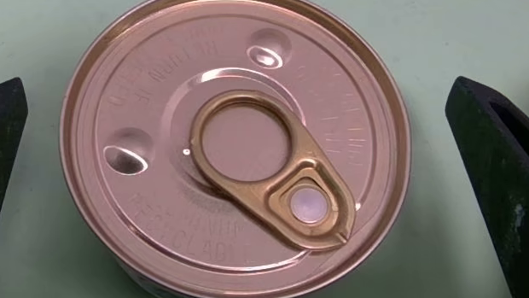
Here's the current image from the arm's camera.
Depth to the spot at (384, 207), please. Approximately 10.5 cm
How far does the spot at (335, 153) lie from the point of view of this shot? Approximately 10.9 cm
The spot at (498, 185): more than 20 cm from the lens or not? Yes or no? No
